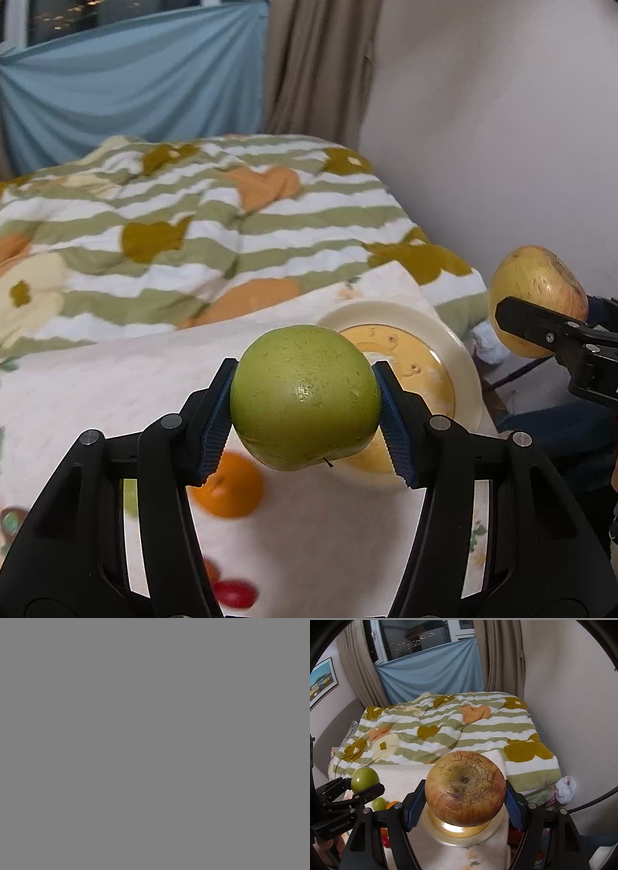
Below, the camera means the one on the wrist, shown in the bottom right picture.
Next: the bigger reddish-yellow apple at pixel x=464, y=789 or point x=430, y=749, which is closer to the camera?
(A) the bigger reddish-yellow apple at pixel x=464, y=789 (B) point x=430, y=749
A
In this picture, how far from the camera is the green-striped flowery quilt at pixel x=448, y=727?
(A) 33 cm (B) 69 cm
B
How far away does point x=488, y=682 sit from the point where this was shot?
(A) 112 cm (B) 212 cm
A
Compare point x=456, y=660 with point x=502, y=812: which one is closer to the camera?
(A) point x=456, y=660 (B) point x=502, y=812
B
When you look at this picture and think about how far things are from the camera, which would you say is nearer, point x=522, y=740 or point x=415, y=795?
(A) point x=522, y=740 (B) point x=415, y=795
B
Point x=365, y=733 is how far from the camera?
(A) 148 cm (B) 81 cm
B
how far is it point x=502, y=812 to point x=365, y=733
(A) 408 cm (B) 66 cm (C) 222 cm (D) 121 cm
D
